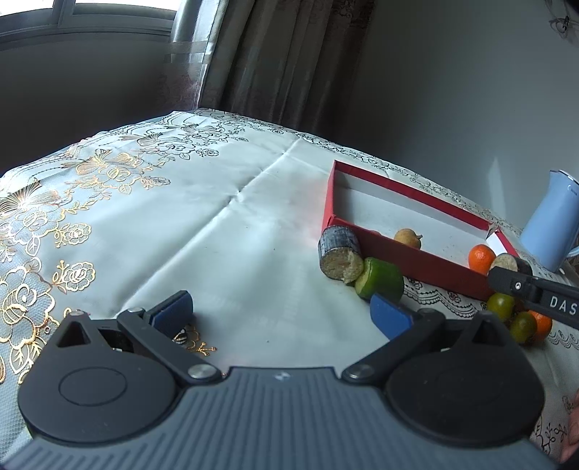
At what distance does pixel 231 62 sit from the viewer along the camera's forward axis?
661 mm

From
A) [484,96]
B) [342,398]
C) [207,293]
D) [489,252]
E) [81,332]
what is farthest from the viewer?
[484,96]

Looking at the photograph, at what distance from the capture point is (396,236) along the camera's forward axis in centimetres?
26.7

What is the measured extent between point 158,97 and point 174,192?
611 millimetres

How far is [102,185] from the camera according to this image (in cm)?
23.8

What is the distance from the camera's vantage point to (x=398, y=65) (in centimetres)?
103.9

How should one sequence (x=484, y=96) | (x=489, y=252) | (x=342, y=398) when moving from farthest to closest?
(x=484, y=96), (x=489, y=252), (x=342, y=398)

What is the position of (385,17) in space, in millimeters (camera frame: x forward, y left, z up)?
(971, -524, 1067)

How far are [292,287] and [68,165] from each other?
30.7 cm

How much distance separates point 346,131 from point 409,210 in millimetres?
1047

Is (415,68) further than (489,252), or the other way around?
(415,68)

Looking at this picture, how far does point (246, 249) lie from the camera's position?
0.712ft

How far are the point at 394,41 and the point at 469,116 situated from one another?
0.512 meters

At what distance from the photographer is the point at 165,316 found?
10.7 cm

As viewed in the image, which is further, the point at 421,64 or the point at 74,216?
the point at 421,64

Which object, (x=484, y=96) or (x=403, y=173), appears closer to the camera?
(x=403, y=173)

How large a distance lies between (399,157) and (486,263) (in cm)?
103.8

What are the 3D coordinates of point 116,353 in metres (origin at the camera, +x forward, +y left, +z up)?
(0.060, 0.047, -0.036)

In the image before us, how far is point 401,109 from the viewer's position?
3.624 ft

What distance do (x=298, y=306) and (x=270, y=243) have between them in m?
0.070

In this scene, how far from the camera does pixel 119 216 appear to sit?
0.675 feet

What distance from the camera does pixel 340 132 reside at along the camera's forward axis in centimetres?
132.8

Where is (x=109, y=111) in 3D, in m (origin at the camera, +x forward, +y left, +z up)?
(0.620, 0.505, 0.345)
